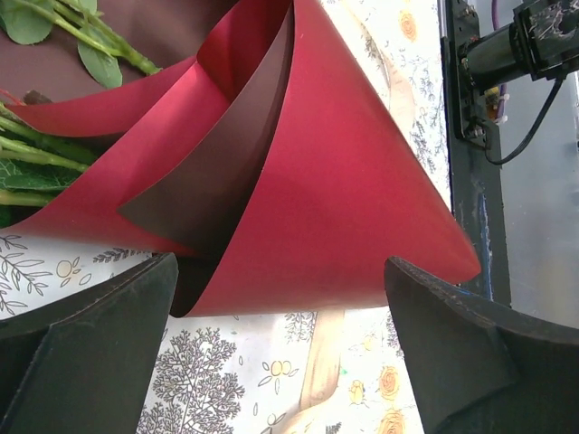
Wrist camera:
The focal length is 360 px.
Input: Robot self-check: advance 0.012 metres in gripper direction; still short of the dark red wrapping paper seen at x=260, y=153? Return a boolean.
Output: True
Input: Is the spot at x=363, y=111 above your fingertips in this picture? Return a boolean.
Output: True.
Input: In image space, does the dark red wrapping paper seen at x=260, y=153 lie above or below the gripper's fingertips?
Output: Above.
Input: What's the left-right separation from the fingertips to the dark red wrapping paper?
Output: 0.007 metres to the left.
